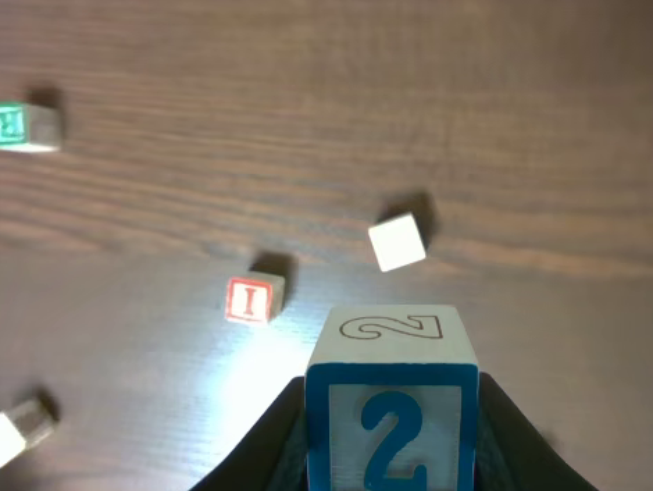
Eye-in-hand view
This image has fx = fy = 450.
Operator: Grasp planning: width of the plain pale cube at (395, 237) in m?
Robot: 0.031 m
Operator: What depth does the camera see the plain pale cube at (395, 237) at?
(A) 0.170 m
(B) 0.293 m
Robot: B
